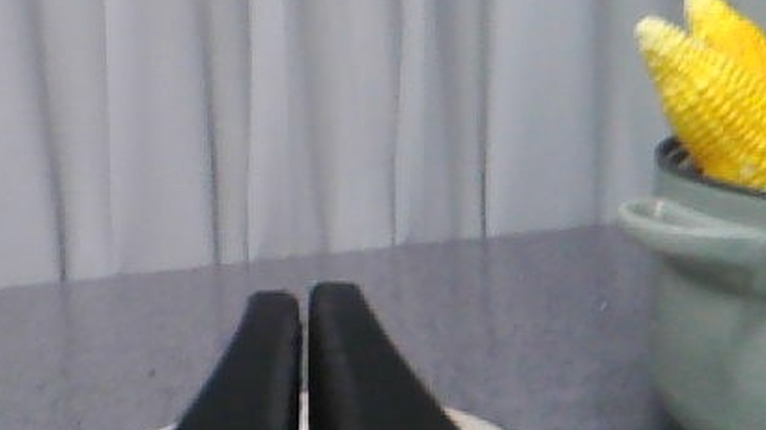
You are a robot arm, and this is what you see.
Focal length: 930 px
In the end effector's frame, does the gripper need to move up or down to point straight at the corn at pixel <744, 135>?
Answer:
Down
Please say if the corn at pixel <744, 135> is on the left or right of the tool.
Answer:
Right
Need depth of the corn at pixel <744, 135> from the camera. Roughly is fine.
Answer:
395 millimetres
